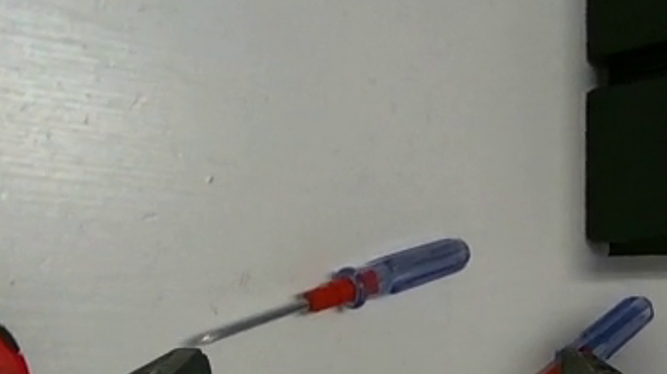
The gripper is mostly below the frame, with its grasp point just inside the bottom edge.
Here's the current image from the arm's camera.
Where does the blue-and-red screwdriver @ (x=410, y=269) sit laterally compared with the fingertips? -> Right: 0.2 inches.
How far ahead of the fingertips is the blue-and-red screwdriver @ (x=410, y=269), measured along the gripper's pointing direction? -> 6.2 inches.
